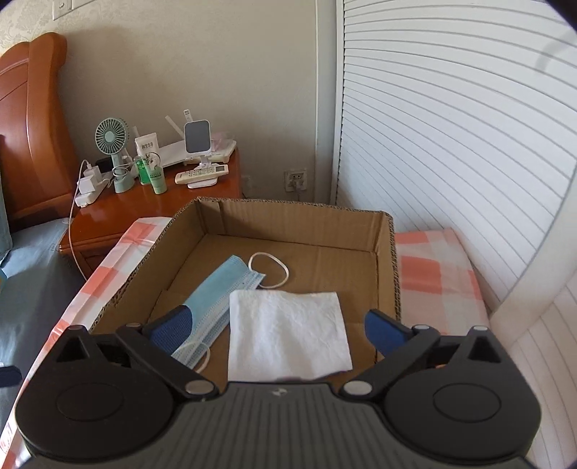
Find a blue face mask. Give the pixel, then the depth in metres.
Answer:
[216,299], 0.272 metres

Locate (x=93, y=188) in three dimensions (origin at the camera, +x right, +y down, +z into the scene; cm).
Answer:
(-53.1, -16.4, 60.4)

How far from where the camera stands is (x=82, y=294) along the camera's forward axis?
12.47 inches

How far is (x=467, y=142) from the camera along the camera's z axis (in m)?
0.31

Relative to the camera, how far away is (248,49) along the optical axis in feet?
2.11

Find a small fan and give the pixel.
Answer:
(112, 136)

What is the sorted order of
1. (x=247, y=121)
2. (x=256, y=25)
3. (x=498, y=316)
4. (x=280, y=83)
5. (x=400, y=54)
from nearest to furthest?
(x=498, y=316) < (x=400, y=54) < (x=256, y=25) < (x=280, y=83) < (x=247, y=121)

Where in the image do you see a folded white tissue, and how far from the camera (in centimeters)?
[288, 332], 24.3 centimeters

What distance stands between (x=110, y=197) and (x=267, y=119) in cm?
54.7

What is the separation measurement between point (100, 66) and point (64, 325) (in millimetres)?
787

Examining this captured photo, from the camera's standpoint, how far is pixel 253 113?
790 millimetres

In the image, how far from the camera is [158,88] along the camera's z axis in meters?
0.67

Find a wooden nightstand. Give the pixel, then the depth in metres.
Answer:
(108, 223), 0.540 metres

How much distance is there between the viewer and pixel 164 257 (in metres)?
0.30

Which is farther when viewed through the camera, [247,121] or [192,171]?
[247,121]

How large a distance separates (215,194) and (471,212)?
52.1 centimetres

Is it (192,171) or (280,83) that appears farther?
(280,83)

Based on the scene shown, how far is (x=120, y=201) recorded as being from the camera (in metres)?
0.61

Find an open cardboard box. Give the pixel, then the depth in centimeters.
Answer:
(388, 253), 26.4 centimeters

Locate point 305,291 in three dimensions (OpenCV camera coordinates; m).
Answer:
(0.026, 0.050, 0.299)

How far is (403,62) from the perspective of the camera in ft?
1.29

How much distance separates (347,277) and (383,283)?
2.08 inches
